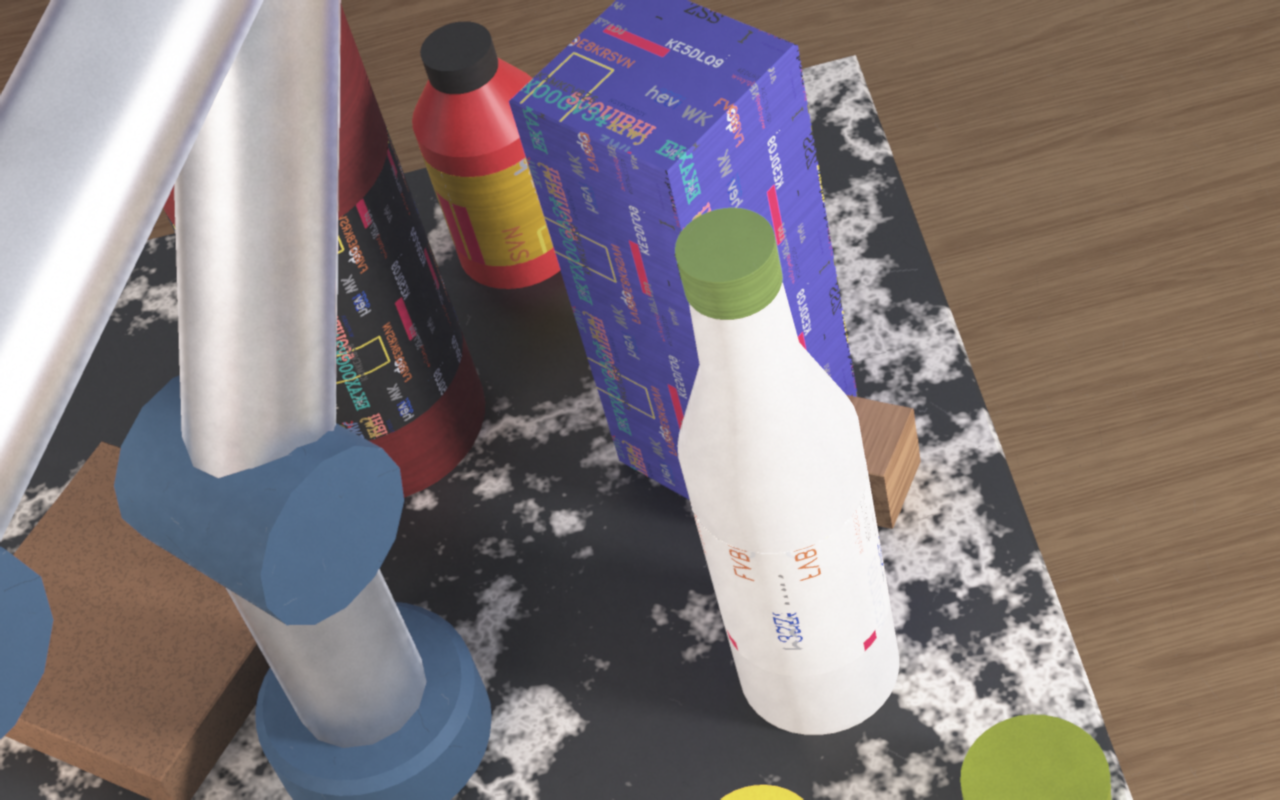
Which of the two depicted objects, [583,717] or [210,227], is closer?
[210,227]

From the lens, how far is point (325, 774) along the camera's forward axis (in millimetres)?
808

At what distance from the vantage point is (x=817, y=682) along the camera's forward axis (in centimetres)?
79.5

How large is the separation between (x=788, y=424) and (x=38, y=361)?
25.1 cm

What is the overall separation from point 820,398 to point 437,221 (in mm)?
361

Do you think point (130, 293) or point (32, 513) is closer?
point (32, 513)

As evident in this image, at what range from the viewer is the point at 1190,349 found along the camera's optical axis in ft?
5.63

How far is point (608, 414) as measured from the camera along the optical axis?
0.89m

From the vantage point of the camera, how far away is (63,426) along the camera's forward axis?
990 millimetres

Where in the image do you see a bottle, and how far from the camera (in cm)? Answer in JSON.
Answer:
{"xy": [780, 491], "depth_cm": 71.4}

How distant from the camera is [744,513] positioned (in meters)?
0.72

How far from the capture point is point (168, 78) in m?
0.57

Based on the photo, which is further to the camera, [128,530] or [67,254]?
[128,530]

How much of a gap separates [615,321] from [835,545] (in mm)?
139

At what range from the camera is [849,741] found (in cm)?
81.8

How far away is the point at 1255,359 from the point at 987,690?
3.115 feet

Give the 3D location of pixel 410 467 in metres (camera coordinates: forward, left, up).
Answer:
(0.917, 0.094, -0.028)

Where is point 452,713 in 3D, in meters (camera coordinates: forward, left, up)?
(0.815, 0.068, -0.113)
